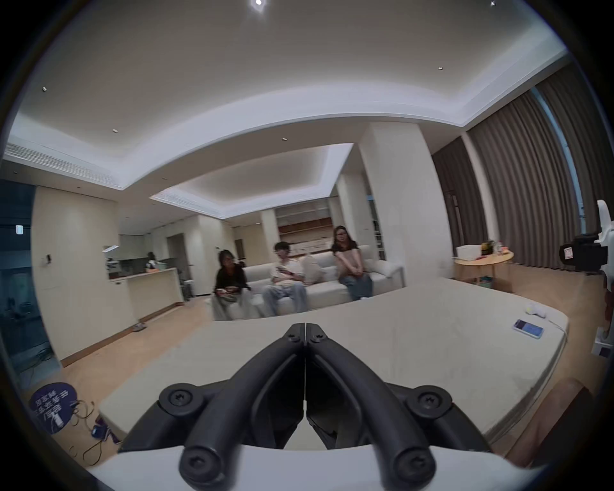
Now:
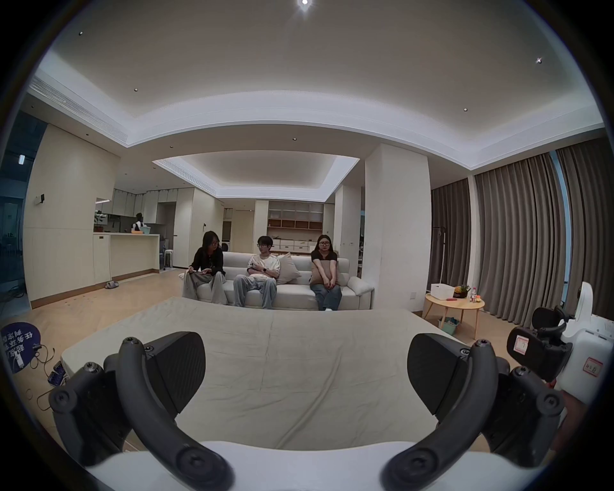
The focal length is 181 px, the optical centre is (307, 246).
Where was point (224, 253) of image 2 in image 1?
[245, 269]
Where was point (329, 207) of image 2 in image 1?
[334, 200]
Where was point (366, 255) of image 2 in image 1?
[385, 236]
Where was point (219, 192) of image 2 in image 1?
[223, 213]
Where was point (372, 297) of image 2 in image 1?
[402, 276]
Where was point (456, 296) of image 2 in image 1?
[484, 254]
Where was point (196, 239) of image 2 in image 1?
[213, 264]
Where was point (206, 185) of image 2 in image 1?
[208, 209]
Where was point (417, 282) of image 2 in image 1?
[442, 250]
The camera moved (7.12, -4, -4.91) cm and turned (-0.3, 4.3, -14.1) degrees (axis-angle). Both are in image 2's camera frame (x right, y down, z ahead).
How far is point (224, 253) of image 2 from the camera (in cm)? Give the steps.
Match in image 1: (245, 269)
Lens distortion: small
Corrected for the turn = (245, 269) rotated by (0.3, -4.3, 14.1) degrees = (226, 251)
Disparity in x = 226 − 224 = 2 px, too small to triangulate
Depth by eye ≈ 278.6 cm
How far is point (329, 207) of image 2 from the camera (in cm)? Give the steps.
Match in image 1: (334, 200)
Lens distortion: small
Corrected for the turn = (334, 200) rotated by (0.3, -4.3, 14.1) degrees = (331, 206)
Disparity in x = 331 − 329 = 2 px, too small to triangulate
Depth by eye ≈ 601.5 cm
